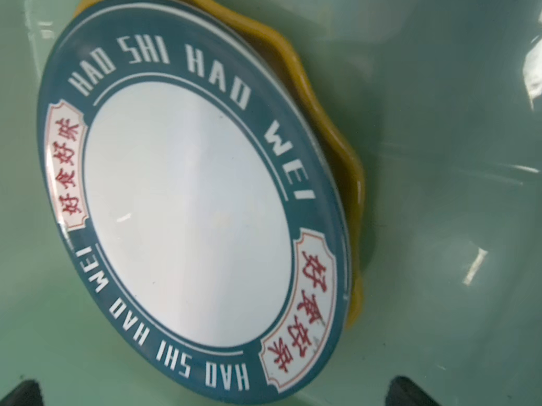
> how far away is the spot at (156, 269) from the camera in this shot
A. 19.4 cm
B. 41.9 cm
A. 19.4 cm
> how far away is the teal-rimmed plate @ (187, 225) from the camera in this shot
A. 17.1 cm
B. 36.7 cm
A. 17.1 cm
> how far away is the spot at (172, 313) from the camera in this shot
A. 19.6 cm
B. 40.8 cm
A. 19.6 cm
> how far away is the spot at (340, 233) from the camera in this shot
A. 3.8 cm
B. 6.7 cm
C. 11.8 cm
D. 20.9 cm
C. 11.8 cm
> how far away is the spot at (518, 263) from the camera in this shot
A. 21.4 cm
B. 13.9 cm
B. 13.9 cm
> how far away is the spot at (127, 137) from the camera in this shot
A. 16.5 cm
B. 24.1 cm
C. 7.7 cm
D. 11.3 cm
A. 16.5 cm
